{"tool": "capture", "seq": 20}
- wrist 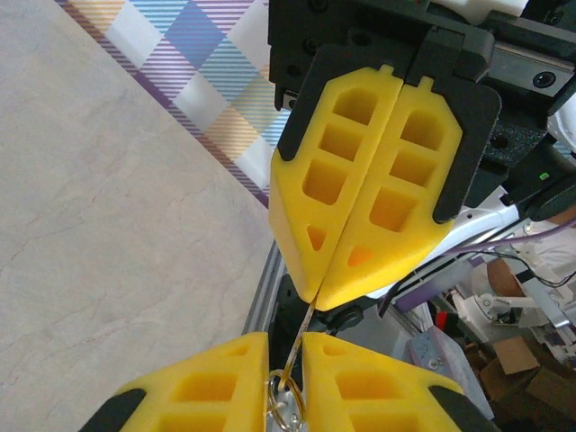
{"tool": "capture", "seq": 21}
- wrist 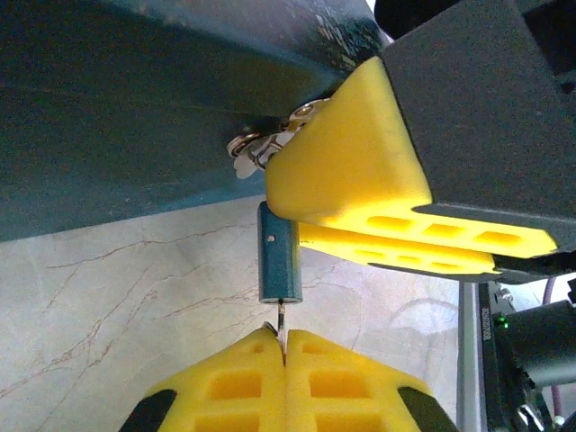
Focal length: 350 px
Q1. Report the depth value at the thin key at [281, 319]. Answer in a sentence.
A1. The camera's distance to the thin key at [281, 319] comes out to 3.6 in.

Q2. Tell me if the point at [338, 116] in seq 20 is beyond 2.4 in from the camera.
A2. Yes.

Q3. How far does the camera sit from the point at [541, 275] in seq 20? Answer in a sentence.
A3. The distance from the camera to the point at [541, 275] in seq 20 is 28.1 in.

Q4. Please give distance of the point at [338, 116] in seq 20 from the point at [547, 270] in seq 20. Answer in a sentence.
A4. The point at [338, 116] in seq 20 and the point at [547, 270] in seq 20 sit about 32.2 in from each other.

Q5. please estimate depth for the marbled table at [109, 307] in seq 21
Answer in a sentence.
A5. The estimated depth of the marbled table at [109, 307] in seq 21 from the camera is 3.7 in.

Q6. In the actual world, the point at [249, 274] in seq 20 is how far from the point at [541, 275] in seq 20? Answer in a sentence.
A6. Taking depth into account, the point at [249, 274] in seq 20 and the point at [541, 275] in seq 20 are 23.8 in apart.

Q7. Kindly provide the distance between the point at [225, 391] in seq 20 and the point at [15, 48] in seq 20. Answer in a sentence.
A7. The point at [15, 48] in seq 20 lies at a distance from the point at [225, 391] in seq 20 of about 23.1 in.

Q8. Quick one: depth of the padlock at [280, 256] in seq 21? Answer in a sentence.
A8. The camera sees the padlock at [280, 256] in seq 21 at a depth of 3.5 in.

